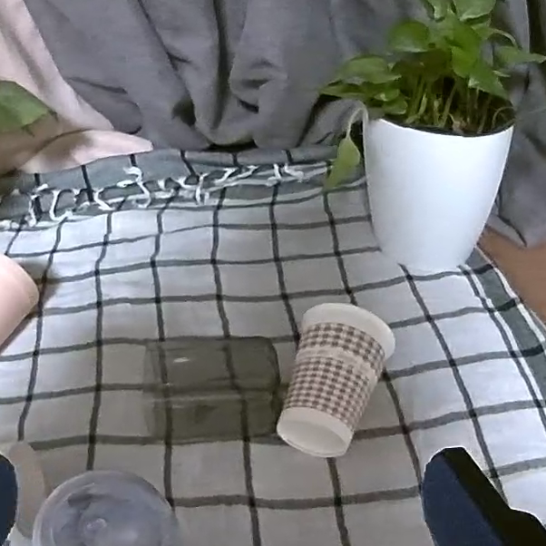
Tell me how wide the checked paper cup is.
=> around 6.0 cm
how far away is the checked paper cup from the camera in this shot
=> around 36.7 cm
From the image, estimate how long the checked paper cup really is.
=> around 10.9 cm
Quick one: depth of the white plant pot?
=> around 44.6 cm
